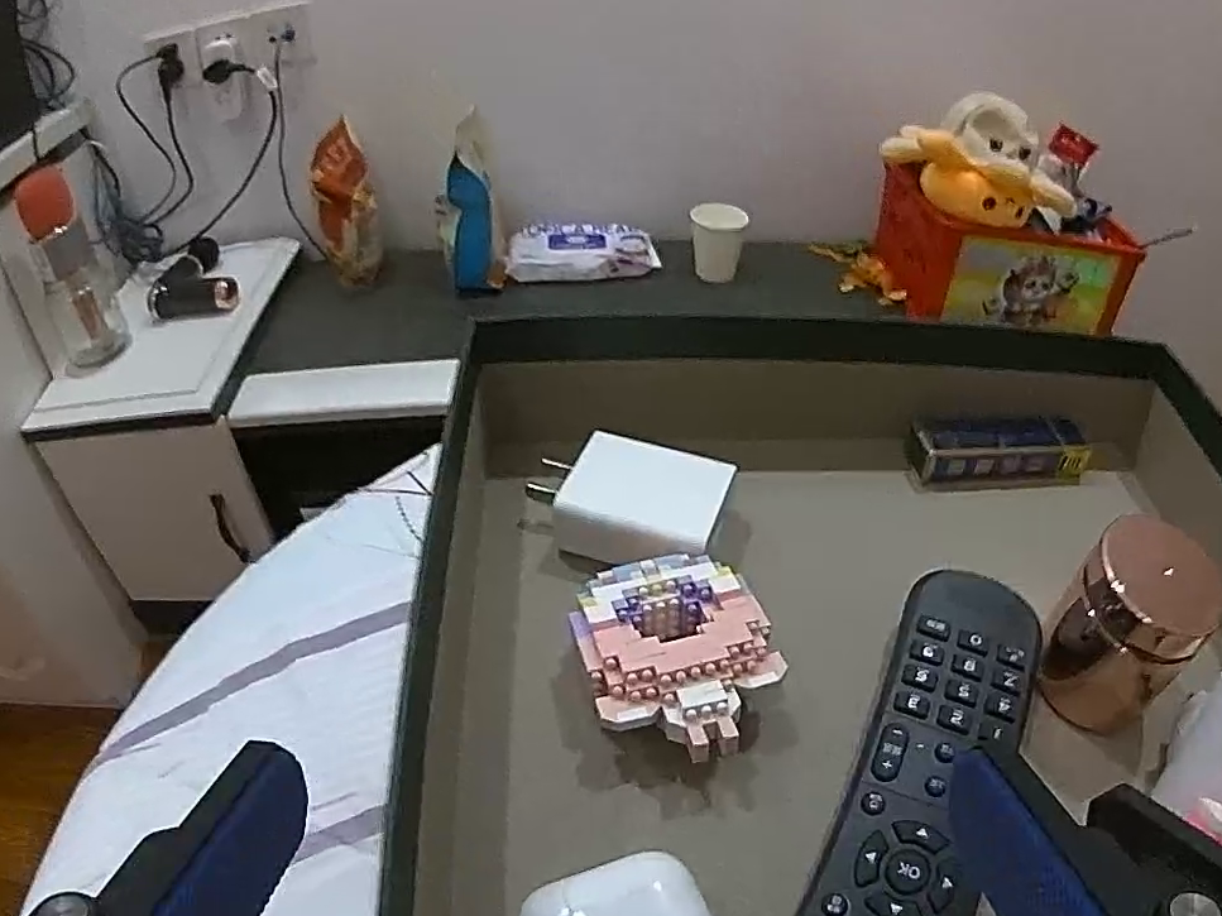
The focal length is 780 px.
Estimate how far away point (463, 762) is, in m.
0.201
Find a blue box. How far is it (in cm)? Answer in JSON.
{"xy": [1001, 451], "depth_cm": 27.3}
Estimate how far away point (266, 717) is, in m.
0.212
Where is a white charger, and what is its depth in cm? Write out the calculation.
Position in the image: (647, 495)
Opposite edges: (557, 485), (715, 525)
Apparent size = √((715 - 557)² + (525 - 485)²) = 163 px
True size ≈ 5.1 cm
Distance = focal length · true size / apparent size = 780 · 5.1 / 163 = 24.4 cm
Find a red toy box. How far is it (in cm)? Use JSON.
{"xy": [1007, 262], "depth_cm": 84.7}
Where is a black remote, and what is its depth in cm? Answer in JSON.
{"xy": [906, 830], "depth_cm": 17.4}
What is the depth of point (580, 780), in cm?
20.2
